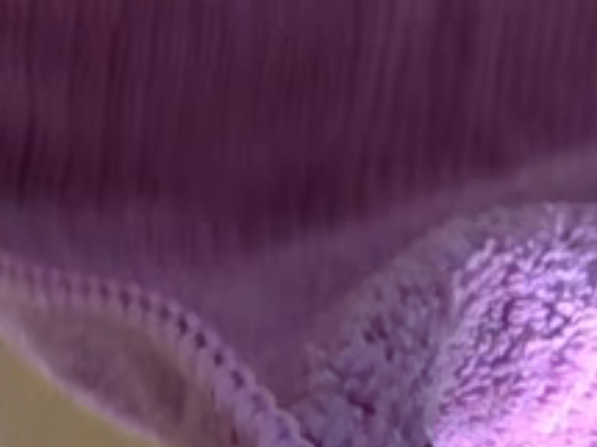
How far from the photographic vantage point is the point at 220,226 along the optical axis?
18.5cm

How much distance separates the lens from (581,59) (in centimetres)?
24.4

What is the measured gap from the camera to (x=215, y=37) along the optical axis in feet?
0.58

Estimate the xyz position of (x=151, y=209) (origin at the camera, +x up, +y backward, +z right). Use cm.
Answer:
(0.3, -17.7, -2.8)

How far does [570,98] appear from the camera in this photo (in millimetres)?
245

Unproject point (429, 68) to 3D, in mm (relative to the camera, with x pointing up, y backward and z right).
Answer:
(37, -212, 31)

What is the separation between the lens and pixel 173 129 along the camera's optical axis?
177 mm

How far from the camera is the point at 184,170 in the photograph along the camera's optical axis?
7.12 inches

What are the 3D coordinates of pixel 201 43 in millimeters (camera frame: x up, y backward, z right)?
(35, -175, -19)

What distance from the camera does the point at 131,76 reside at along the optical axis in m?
0.17

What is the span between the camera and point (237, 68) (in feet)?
0.59

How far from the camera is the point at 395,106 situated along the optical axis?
8.19 inches
